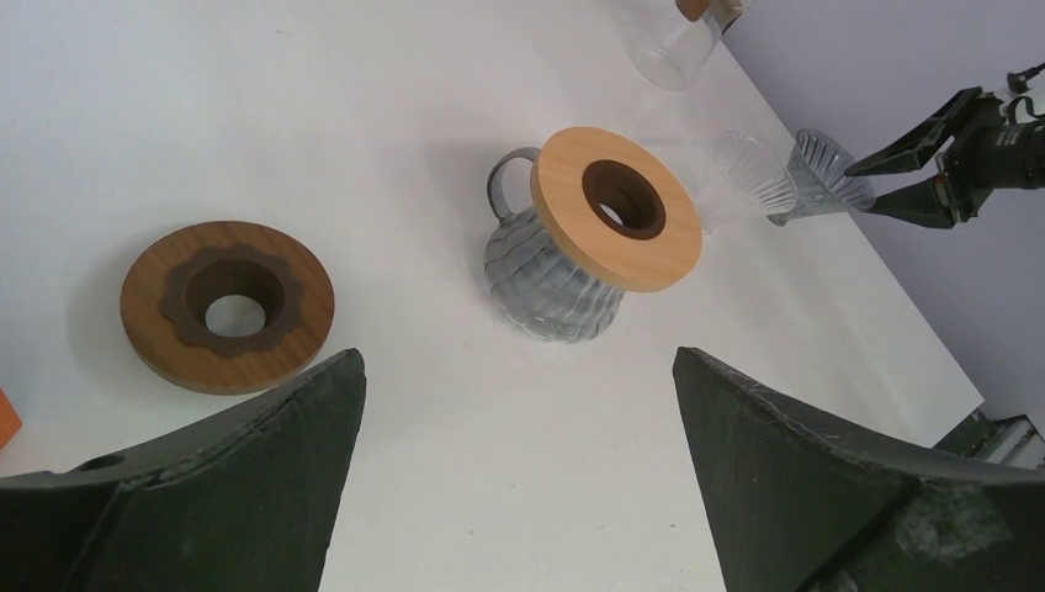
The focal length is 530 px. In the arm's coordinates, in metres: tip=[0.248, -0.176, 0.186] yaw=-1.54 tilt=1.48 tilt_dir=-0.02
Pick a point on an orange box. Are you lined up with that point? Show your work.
Orange box: at (9, 418)
Where the gripper would land if lowered vertically: (380, 499)
Offset right in the picture ≈ -0.164 m
Offset up in the picture ≈ 0.015 m
Picture right, in the arm's axes = (cos(yaw), sin(yaw)) = (cos(-1.54), sin(-1.54)) = (0.031, -1.000)
Picture up, in the arm's axes = (-sin(yaw), cos(yaw)) = (1.000, 0.031)
Move = offset right × picture right + offset up × picture up = -0.164 × (0.031, -1.000) + 0.015 × (1.000, 0.031) = (0.010, 0.164) m
Goal = tip + move = (0.248, -0.176) + (0.010, 0.164) = (0.258, -0.012) m
Length of the move = √(0.010² + 0.164²) = 0.164 m
Lined up (within 0.02 m)? 0.164 ≥ 0.02, so no
